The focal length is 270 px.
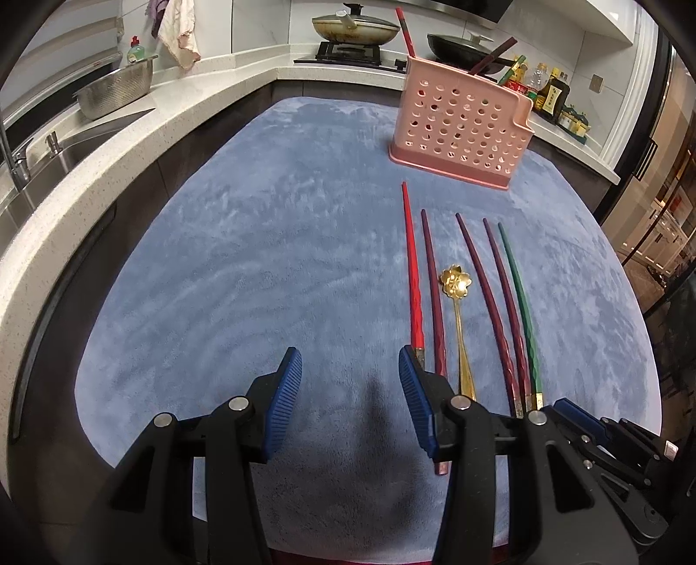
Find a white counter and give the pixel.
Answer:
(130, 144)

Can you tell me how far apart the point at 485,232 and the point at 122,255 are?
17.00 inches

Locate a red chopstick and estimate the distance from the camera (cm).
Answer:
(413, 278), 21.3 cm

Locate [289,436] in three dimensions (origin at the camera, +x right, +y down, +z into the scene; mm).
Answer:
(-35, 92, 137)

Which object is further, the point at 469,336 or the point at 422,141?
the point at 422,141

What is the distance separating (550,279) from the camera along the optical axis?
23.6 centimetres

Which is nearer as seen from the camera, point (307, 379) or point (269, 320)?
point (307, 379)

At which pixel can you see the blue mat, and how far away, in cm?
(260, 260), 21.0 cm

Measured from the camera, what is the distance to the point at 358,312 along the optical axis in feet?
0.628

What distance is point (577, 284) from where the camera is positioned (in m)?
0.237

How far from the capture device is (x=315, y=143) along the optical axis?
34.1cm

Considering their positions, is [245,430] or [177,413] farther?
[177,413]

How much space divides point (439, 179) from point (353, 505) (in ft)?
1.158

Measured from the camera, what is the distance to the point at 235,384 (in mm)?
152

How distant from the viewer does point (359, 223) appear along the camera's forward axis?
247 millimetres

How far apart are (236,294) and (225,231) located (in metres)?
0.073

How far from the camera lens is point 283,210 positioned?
24.9 centimetres

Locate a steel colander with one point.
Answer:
[117,87]

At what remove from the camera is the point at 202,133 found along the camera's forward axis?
1.193 ft

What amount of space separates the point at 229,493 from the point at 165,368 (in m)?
0.147

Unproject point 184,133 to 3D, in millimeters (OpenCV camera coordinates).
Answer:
(-250, -226, 303)

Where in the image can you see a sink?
(65, 144)
